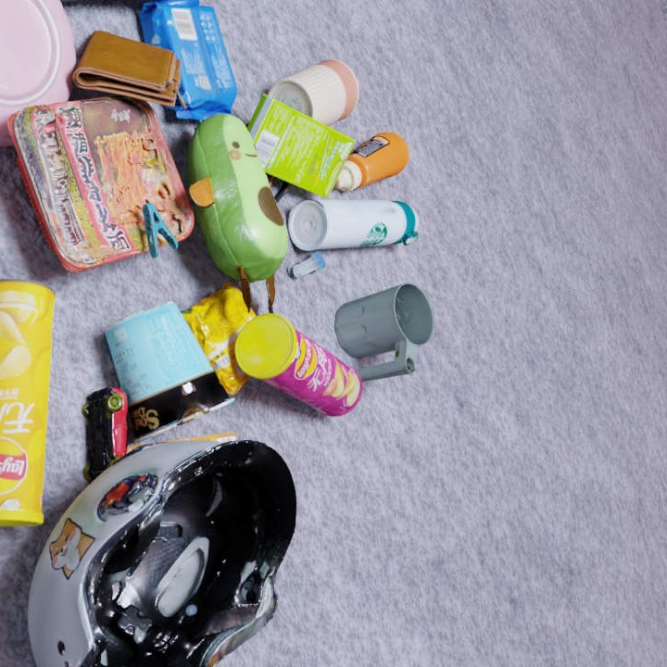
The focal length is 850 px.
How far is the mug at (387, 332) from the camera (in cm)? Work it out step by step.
Opposite edges: (339, 345), (432, 314)
Actual span across the line of sight ≈ 12.9 cm
Apparent span = √((432 - 339)² + (345 - 314)²) = 98 px
Depth = focal length · actual span / apparent span = 850 · 12.9 / 98 = 111.9 cm
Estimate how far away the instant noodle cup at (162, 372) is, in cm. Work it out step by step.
Opposite edges: (139, 312), (184, 423)
Actual span across the line of sight ≈ 12.2 cm
Apparent span = √((184 - 139)² + (423 - 312)²) = 120 px
Depth = focal length · actual span / apparent span = 850 · 12.2 / 120 = 86.4 cm
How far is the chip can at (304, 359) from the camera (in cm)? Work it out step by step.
Opposite edges: (240, 329), (351, 410)
Actual span across the line of sight ≈ 15.7 cm
Apparent span = √((351 - 240)² + (410 - 329)²) = 137 px
Depth = focal length · actual span / apparent span = 850 · 15.7 / 137 = 97.4 cm
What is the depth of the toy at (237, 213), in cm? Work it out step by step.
Opposite edges: (200, 122), (273, 310)
Actual span across the line of sight ≈ 22.7 cm
Apparent span = √((273 - 200)² + (310 - 122)²) = 202 px
Depth = focal length · actual span / apparent span = 850 · 22.7 / 202 = 95.5 cm
